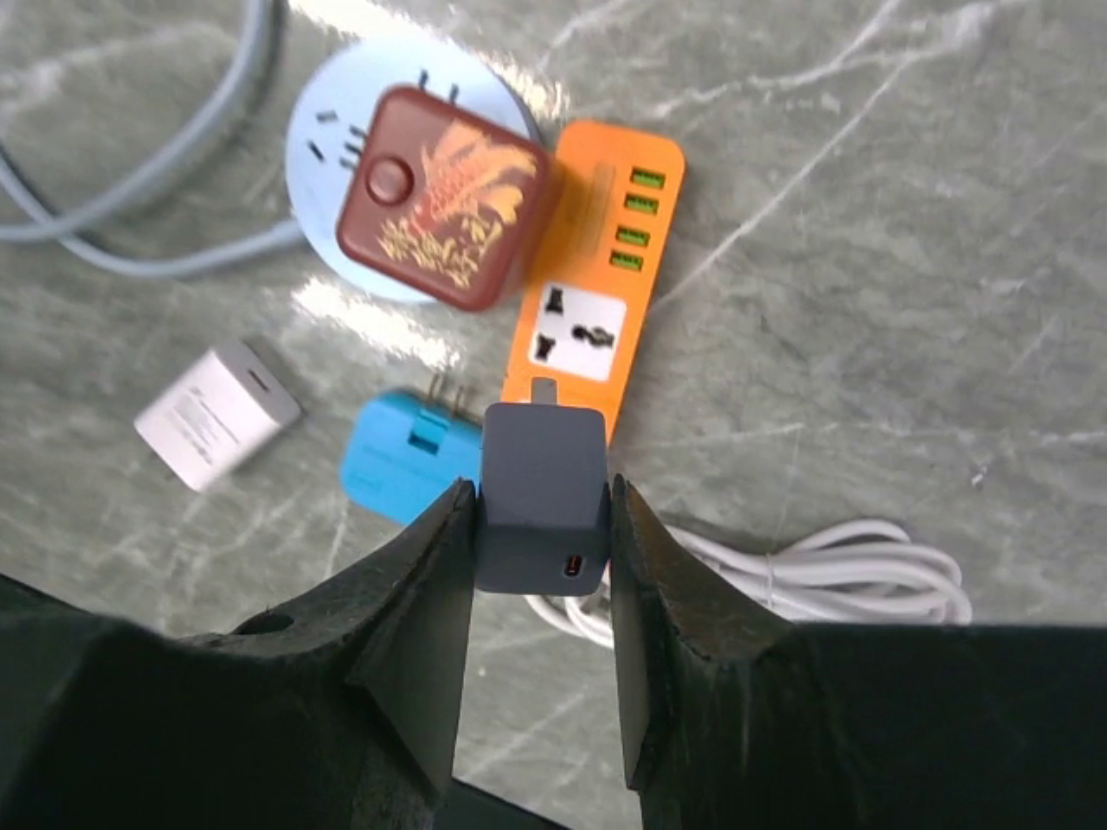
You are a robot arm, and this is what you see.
Reading the photo row by row from the top, which of the grey charger block located at (543, 509) or the orange power strip would you reach first? -> the orange power strip
Measuring distance in pixels from the image's bottom edge, which of the orange power strip or the grey charger block located at (543, 509) is closer? -> the grey charger block
